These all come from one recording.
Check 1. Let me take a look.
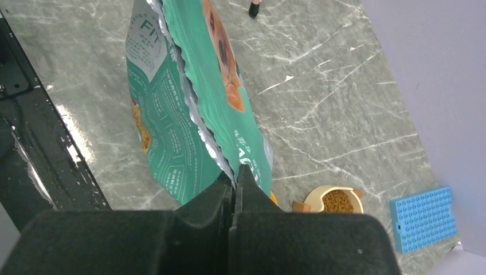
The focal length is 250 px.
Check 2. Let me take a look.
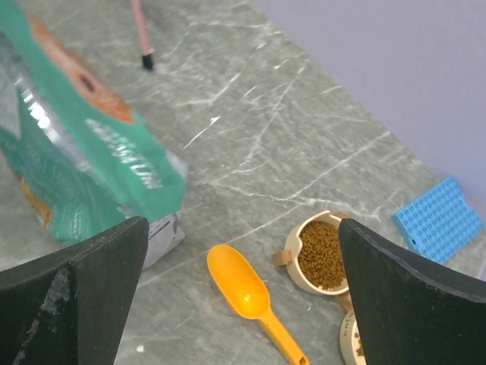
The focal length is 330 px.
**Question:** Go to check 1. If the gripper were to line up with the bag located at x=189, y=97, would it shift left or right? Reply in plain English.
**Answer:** Hmm, left.

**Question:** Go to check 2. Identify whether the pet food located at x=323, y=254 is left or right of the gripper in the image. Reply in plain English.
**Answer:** right

